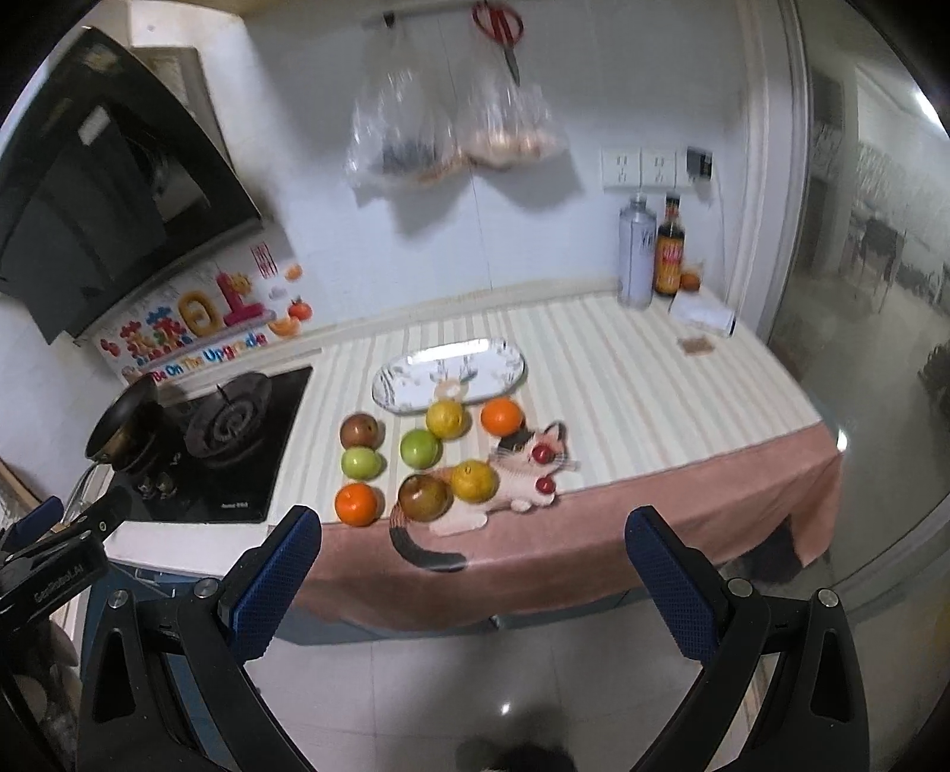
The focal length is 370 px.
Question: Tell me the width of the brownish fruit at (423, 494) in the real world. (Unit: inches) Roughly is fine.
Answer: 3

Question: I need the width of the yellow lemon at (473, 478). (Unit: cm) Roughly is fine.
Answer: 6

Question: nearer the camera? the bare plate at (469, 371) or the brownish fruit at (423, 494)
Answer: brownish fruit

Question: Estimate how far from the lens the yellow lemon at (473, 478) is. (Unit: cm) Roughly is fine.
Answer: 47

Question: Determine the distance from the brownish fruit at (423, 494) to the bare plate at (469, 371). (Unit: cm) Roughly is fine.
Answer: 28

